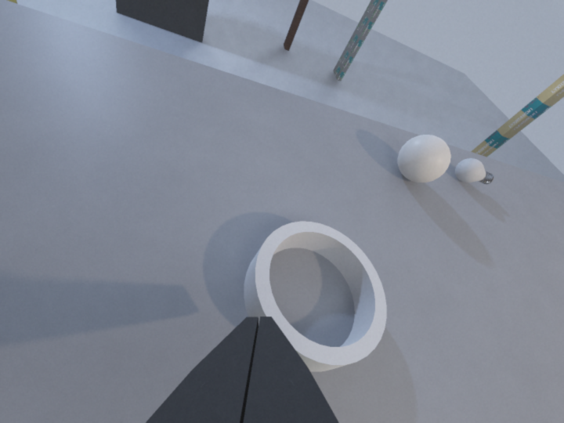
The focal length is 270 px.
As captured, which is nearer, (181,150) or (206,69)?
(181,150)

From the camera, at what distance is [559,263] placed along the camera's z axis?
36.9 centimetres

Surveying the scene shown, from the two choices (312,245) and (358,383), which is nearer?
(358,383)

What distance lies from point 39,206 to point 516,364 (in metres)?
0.37

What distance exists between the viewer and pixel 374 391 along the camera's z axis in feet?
0.56

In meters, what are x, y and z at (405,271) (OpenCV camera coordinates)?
(0.111, 0.054, 0.244)

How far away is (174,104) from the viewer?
0.26m

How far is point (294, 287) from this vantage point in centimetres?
19.1

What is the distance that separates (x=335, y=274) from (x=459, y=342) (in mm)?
116

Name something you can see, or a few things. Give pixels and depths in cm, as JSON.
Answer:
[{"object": "bulb", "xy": [472, 171], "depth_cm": 37.7}, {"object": "ball", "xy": [424, 158], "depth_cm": 30.3}]

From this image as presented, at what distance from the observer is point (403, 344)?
19.8cm

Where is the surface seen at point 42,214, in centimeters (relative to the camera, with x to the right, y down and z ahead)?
(-13.8, 0.2, 15.7)

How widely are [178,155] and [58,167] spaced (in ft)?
0.25

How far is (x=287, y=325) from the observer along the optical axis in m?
0.15

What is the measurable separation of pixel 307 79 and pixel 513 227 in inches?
84.11

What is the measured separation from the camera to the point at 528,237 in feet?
1.24

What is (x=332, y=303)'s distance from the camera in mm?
196

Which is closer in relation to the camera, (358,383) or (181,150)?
(358,383)
